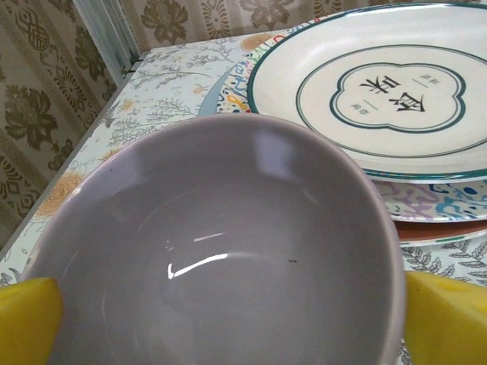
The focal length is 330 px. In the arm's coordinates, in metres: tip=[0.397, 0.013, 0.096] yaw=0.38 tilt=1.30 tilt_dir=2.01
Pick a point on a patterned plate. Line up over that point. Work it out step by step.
Patterned plate: pixel (442, 202)
Where the gripper would land: (245, 337)
Error right in the image: about 0.099 m
Error up in the image: about 0.064 m
Image right, in the arm's axes = (cos(yaw), sin(yaw)) = (cos(0.38), sin(0.38)) = (0.929, 0.371)
Image up, in the arm's axes = (-sin(yaw), cos(yaw)) = (-0.371, 0.929)
Move = error right * image right + error up * image up = 0.099 * (0.929, 0.371) + 0.064 * (-0.371, 0.929) = (0.068, 0.096) m
New position = tip + move = (0.397, 0.013) + (0.068, 0.096) = (0.465, 0.109) m
Length of the move = sqrt(0.068^2 + 0.096^2) = 0.118 m
Already lined up (within 0.02 m)? 0.118 >= 0.02, so no
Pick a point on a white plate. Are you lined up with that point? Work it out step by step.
White plate: pixel (386, 80)
Where the gripper would land: (245, 337)
Error right in the image: about 0.112 m
Error up in the image: about 0.174 m
Image right, in the arm's axes = (cos(yaw), sin(yaw)) = (cos(0.38), sin(0.38)) = (0.929, 0.371)
Image up, in the arm's axes = (-sin(yaw), cos(yaw)) = (-0.371, 0.929)
Move = error right * image right + error up * image up = 0.112 * (0.929, 0.371) + 0.174 * (-0.371, 0.929) = (0.039, 0.203) m
New position = tip + move = (0.397, 0.013) + (0.039, 0.203) = (0.436, 0.216) m
Length of the move = sqrt(0.039^2 + 0.203^2) = 0.207 m
Lined up (within 0.02 m)? 0.207 >= 0.02, so no
